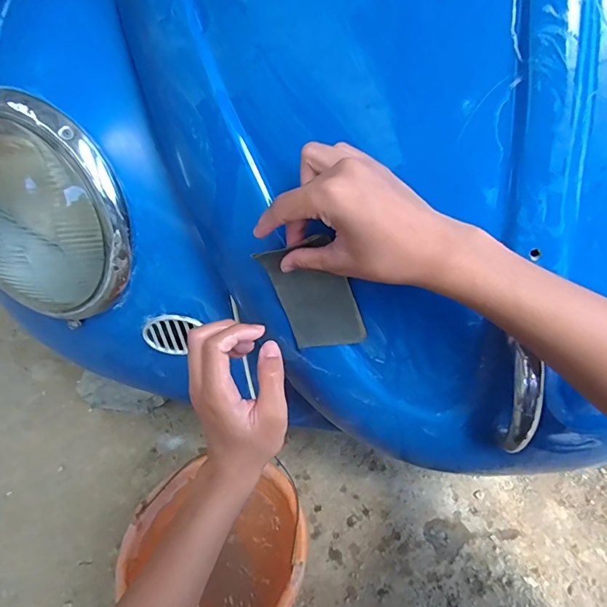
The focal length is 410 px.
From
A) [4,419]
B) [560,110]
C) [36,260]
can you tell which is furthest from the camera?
[4,419]

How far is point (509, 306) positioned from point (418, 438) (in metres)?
0.214

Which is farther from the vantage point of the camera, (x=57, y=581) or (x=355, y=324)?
(x=57, y=581)

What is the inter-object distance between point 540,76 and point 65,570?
88.6 cm

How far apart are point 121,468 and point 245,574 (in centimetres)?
34.7

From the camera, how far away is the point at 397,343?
1.245 feet

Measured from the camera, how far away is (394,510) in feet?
2.230

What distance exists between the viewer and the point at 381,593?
604 mm

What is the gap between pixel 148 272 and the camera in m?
0.482

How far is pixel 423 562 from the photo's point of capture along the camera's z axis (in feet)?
2.049

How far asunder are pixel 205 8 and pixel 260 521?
633 mm

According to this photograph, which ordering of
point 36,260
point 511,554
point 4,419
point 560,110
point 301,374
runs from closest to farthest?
point 560,110 < point 301,374 < point 36,260 < point 511,554 < point 4,419

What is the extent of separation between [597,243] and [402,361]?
18.2 cm

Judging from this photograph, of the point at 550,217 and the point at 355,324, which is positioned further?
the point at 355,324

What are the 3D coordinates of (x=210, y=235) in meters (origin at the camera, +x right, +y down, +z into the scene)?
(-0.095, -0.069, 0.418)

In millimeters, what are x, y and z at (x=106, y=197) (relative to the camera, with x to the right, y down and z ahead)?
(-211, -113, 438)

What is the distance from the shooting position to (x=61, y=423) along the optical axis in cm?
85.5

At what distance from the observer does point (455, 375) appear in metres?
0.380

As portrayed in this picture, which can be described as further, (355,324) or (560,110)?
(355,324)

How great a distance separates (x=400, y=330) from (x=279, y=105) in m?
0.222

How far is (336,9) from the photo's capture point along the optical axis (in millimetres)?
321

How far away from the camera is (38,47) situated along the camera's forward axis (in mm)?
468

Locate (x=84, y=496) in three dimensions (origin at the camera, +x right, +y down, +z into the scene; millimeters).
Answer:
(-399, 353, 747)
